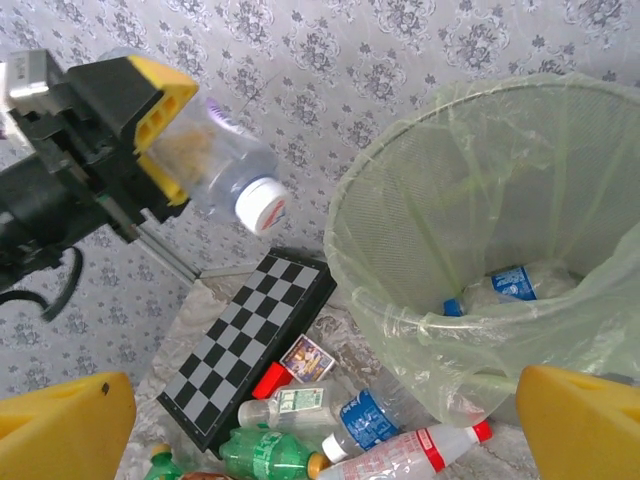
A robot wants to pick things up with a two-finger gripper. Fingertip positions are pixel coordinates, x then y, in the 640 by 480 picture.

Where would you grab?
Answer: [[298, 432], [303, 378]]

